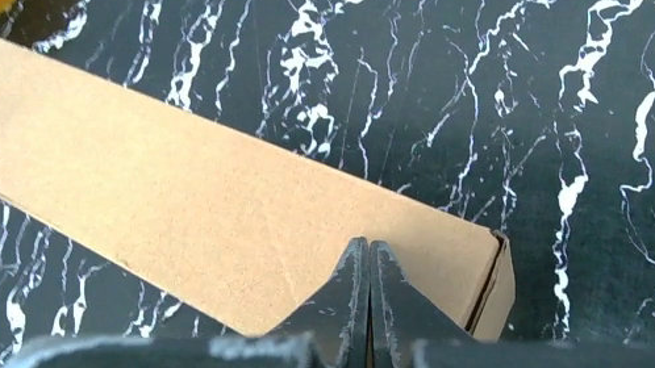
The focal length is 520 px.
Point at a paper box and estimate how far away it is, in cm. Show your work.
Position in the image: (233, 222)
Edge pixels: (185, 301), (249, 137)
Size in the image = √((249 - 185)² + (301 - 137)²) = 176 px
True size ≈ 6.2 cm
Depth = focal length · true size / size in the image = 520 · 6.2 / 176 = 18.3 cm
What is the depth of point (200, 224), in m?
0.18
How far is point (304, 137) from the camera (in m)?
0.39
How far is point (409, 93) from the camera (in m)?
0.38
